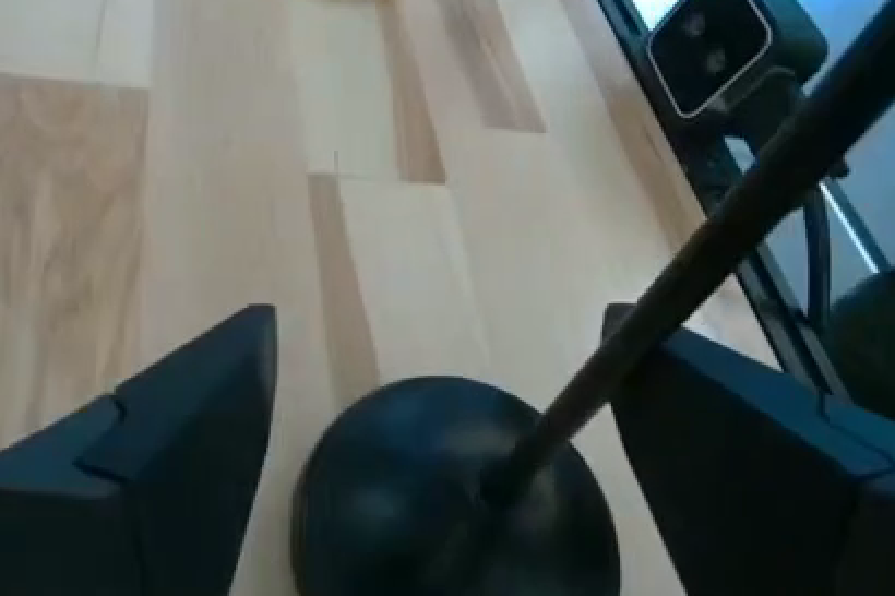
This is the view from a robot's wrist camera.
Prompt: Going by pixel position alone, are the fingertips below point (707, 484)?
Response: No.

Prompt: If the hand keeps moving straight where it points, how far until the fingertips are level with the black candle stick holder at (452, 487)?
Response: Roughly 2.9cm.

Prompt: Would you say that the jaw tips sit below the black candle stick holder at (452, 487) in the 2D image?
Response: No.

